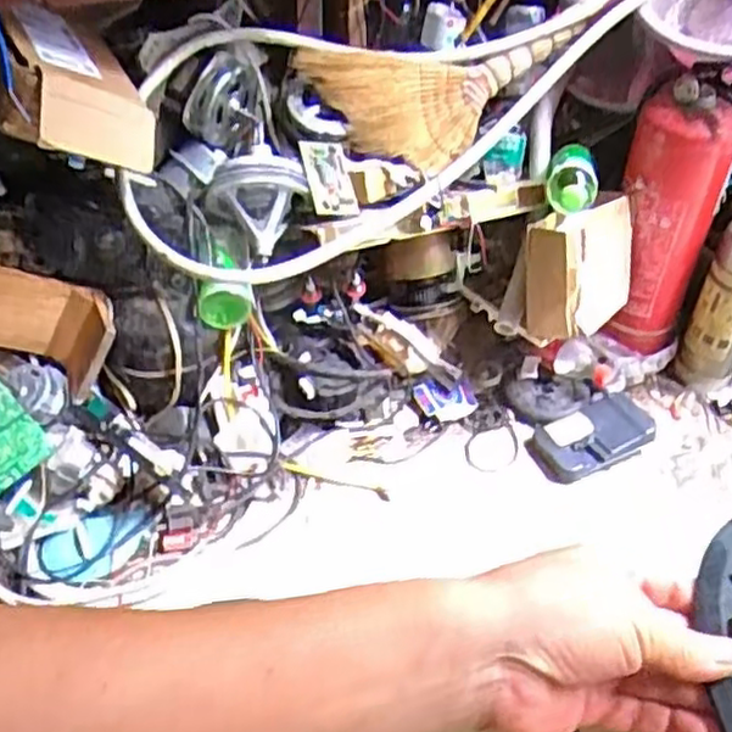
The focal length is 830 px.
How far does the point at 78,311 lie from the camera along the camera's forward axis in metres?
1.097

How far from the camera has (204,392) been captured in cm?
114.7

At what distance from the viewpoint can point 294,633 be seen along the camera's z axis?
1.042ft

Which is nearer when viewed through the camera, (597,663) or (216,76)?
(597,663)

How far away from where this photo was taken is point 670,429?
4.180ft

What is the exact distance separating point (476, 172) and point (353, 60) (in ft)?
0.759

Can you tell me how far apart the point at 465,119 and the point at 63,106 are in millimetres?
554

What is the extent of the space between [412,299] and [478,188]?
0.187 m

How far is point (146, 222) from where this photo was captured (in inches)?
41.14

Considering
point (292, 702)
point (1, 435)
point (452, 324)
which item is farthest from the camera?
point (452, 324)

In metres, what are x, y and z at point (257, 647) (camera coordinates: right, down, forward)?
(-0.040, 0.104, 0.310)

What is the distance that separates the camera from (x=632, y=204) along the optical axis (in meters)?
1.184

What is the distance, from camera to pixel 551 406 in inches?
49.60

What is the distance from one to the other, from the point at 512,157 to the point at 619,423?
426mm

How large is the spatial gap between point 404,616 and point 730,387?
1.149 m

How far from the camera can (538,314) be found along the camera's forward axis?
1.136m

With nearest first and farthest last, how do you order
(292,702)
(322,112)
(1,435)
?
(292,702) < (1,435) < (322,112)

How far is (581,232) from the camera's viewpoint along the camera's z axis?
107.7 centimetres

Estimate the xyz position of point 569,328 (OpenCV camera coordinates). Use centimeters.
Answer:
(28.0, -5.2, 112.6)

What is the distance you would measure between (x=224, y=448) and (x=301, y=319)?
0.216m

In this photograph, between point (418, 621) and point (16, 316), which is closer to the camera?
point (418, 621)

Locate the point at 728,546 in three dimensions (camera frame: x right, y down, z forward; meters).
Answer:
(0.186, 0.092, 0.416)
